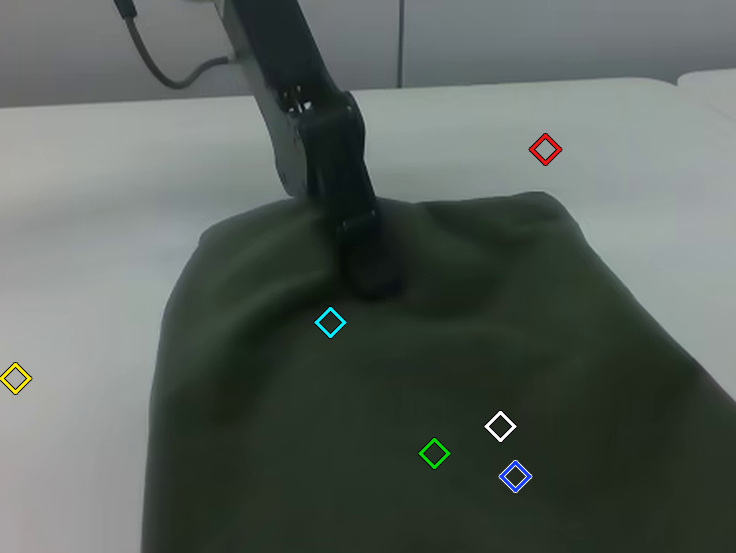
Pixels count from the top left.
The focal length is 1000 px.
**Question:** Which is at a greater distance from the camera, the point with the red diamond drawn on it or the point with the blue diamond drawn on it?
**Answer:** point with the red diamond drawn on it

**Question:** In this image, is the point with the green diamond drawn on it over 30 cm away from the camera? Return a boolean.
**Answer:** True

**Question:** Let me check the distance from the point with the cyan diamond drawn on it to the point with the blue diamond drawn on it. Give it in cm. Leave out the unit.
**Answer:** 12.5

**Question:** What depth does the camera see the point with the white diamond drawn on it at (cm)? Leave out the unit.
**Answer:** 37.8

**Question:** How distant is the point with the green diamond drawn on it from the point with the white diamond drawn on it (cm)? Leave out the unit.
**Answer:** 3.0

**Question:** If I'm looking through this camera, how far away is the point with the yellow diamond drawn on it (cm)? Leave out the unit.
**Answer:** 42.8

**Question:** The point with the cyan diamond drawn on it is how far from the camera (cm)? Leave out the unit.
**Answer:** 44.4

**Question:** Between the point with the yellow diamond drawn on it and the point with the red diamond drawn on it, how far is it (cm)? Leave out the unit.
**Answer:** 37.8

